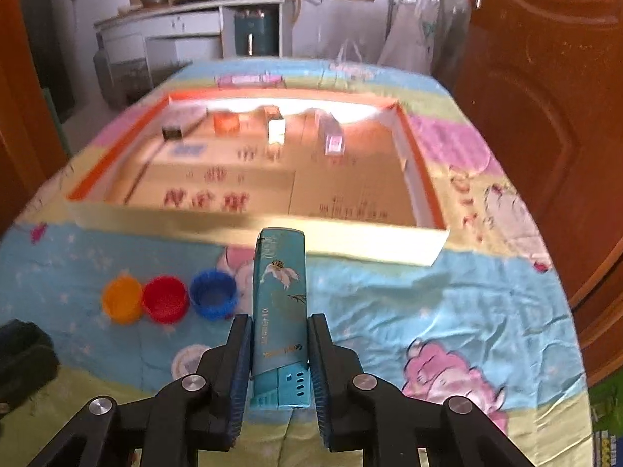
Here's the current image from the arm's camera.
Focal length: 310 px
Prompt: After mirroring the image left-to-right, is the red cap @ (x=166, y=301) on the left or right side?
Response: right

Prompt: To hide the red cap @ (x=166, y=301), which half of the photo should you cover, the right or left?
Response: left

